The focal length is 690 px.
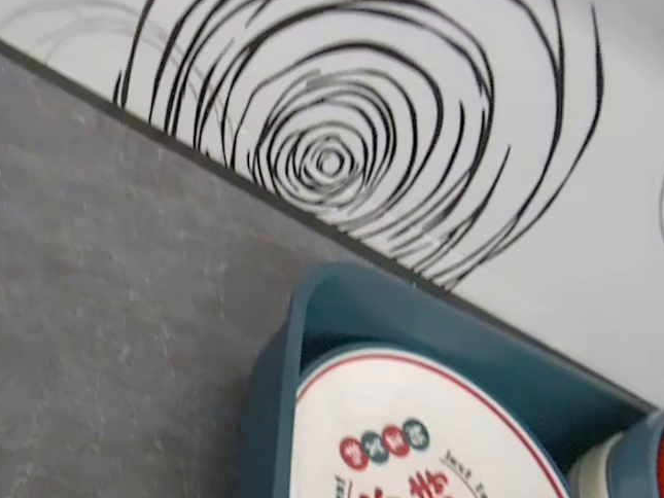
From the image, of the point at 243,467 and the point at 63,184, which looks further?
the point at 63,184

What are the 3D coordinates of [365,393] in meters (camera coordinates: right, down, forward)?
(0.017, 0.077, 0.415)

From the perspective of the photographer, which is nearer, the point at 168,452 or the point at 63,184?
the point at 168,452

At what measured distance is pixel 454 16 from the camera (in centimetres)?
51.1

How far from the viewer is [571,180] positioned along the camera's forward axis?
0.579 meters

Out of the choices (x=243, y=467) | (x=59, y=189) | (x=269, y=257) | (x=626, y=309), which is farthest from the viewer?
(x=626, y=309)

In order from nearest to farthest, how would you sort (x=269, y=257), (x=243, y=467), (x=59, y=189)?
(x=243, y=467)
(x=59, y=189)
(x=269, y=257)

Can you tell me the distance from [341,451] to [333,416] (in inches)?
0.72

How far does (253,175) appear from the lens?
0.563 m

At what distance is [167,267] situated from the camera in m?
0.425

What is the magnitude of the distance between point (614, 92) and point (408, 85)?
119mm

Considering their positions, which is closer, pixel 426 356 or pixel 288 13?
pixel 426 356

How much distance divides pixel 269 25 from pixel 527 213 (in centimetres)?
23.0

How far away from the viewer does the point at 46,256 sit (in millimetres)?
374

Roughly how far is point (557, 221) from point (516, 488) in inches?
8.65

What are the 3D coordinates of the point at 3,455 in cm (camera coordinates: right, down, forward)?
(-15.0, 8.8, 29.1)

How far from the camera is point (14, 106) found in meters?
0.428

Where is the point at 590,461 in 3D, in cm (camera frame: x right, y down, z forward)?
(14.1, 11.9, 45.9)

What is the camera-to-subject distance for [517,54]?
1.722 feet

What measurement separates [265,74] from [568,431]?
11.51 inches

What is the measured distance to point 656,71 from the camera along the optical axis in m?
0.534

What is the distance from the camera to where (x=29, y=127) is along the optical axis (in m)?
0.424

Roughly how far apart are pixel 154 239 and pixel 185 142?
0.428ft
